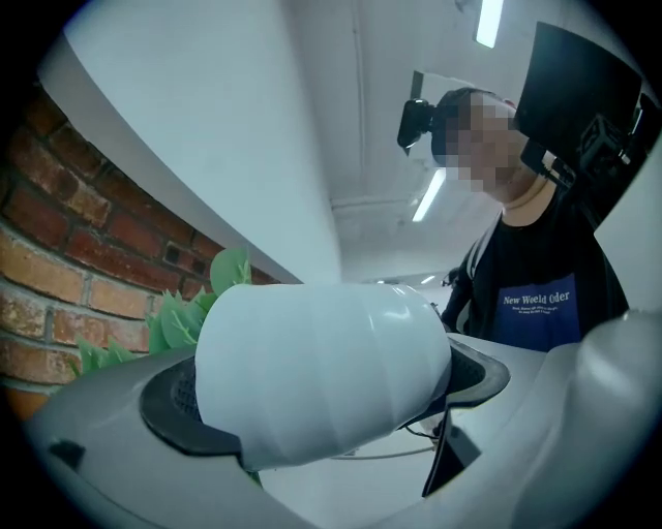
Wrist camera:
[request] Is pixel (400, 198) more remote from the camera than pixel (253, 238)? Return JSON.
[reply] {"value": true}
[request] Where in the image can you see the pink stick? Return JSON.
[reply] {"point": null}
